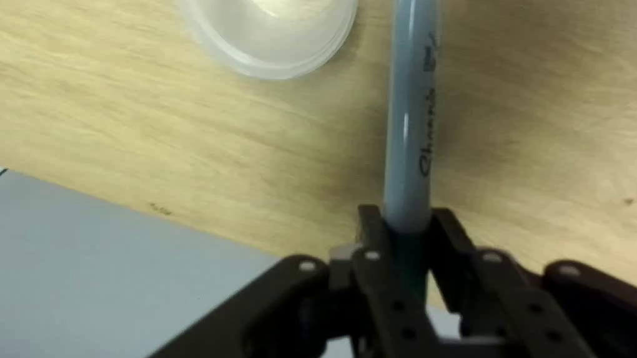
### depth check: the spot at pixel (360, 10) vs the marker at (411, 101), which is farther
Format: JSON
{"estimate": "spot at pixel (360, 10)"}

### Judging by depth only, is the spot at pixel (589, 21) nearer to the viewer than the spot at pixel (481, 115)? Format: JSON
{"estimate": true}

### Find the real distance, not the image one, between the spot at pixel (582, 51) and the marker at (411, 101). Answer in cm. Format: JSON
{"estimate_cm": 26.7}

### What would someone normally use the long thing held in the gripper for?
Writing or drawing

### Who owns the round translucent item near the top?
Can't tell from the photo

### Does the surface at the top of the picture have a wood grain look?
Yes, light wood grain

